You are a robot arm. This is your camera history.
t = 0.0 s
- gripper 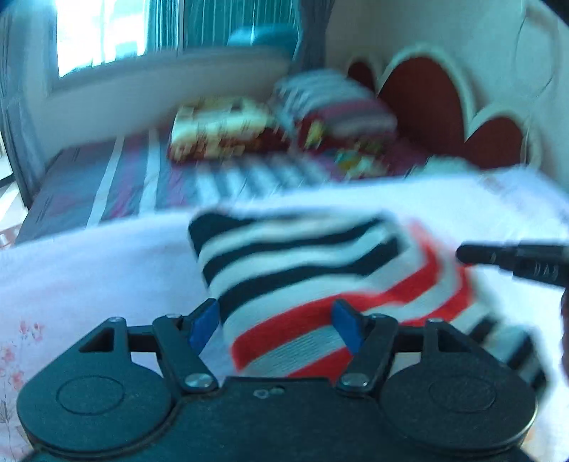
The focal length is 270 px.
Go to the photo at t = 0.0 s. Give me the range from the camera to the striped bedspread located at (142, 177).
91.4 centimetres
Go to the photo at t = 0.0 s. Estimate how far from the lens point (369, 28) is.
128.3 centimetres
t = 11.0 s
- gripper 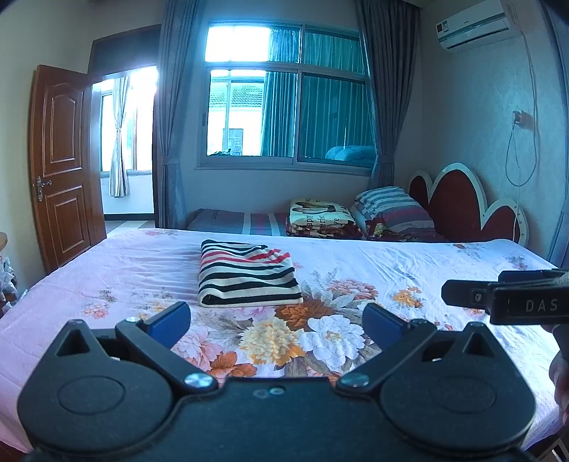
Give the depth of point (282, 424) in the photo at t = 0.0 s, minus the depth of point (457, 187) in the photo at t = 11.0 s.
-157.0 centimetres
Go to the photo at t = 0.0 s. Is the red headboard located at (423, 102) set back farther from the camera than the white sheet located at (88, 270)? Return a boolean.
true
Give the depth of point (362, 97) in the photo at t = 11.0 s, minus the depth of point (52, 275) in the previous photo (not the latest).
197.9 centimetres
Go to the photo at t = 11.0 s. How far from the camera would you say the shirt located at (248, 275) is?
36.7 centimetres
